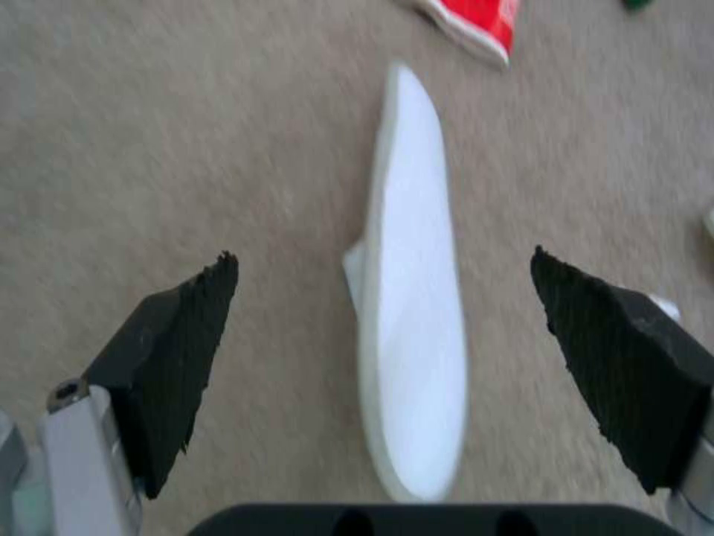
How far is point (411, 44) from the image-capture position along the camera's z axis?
1.259 ft

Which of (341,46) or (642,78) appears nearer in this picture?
(341,46)

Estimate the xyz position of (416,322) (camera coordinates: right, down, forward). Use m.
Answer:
(0.036, 0.026, 0.225)

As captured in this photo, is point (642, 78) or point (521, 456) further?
point (642, 78)

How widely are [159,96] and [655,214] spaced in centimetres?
50.2

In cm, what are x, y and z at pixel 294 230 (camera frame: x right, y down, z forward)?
(-4.7, -2.1, 26.9)

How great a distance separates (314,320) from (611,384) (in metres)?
0.185

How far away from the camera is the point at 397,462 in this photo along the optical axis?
197mm

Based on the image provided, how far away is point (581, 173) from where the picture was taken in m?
0.387

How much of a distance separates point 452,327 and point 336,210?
0.370ft

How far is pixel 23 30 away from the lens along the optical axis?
0.265 meters

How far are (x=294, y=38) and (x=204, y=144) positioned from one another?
0.416 feet

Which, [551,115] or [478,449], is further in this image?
[551,115]

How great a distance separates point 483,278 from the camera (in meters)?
0.302

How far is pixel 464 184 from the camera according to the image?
0.334m

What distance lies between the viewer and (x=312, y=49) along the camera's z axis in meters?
0.341

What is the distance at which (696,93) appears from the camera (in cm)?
52.6

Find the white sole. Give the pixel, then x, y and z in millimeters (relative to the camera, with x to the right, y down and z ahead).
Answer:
[413, 298], at (35, 15, 229)
